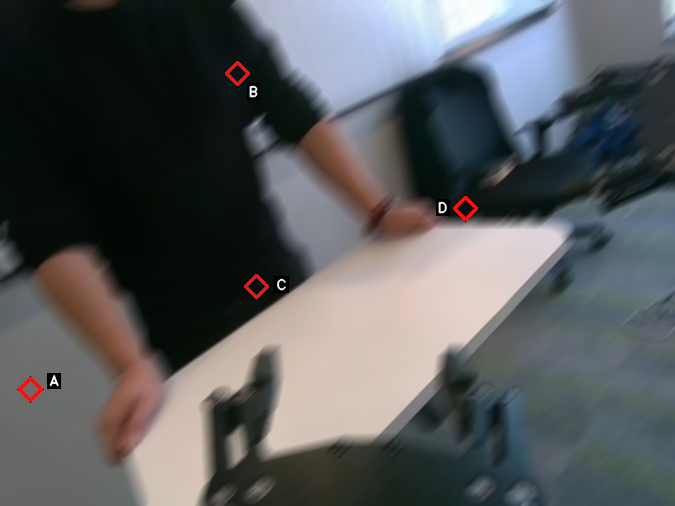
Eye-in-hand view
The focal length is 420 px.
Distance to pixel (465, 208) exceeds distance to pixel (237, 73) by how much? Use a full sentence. From the camera, pixel (465, 208) is more distant than pixel (237, 73) by 3.8 feet.
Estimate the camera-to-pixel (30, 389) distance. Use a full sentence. Pixel (30, 389) is at a depth of 3.7 feet.
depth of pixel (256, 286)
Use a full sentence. The camera is separated from pixel (256, 286) by 2.8 feet.
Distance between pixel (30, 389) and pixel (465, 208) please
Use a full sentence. Taking depth into account, pixel (30, 389) and pixel (465, 208) are 5.7 feet apart.
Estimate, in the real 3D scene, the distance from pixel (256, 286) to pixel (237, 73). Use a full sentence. The straight-line distance between pixel (256, 286) and pixel (237, 73) is 1.3 feet.
